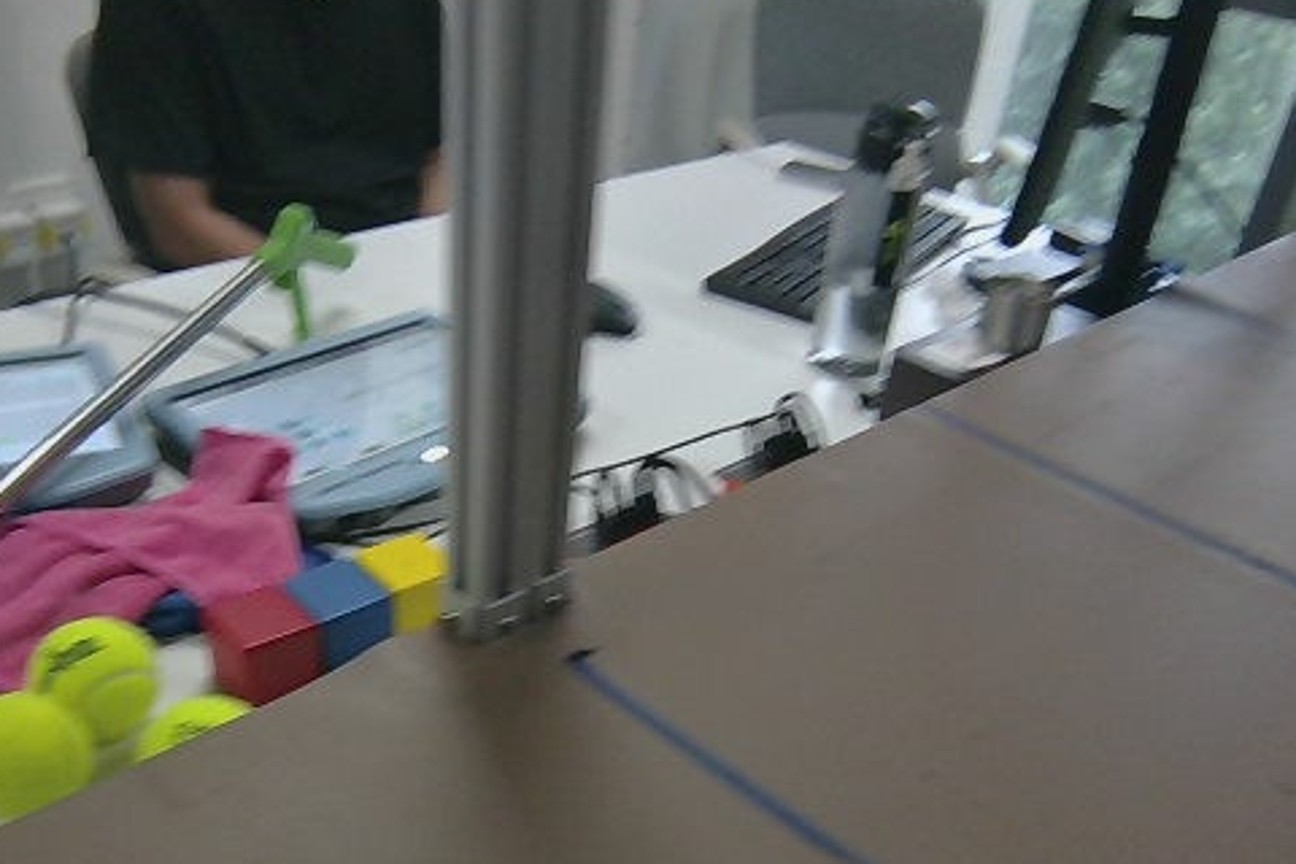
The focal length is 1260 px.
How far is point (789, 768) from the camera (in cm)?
56.5
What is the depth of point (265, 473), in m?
0.852
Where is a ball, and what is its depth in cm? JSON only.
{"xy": [90, 665], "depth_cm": 64.7}
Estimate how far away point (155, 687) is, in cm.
67.0
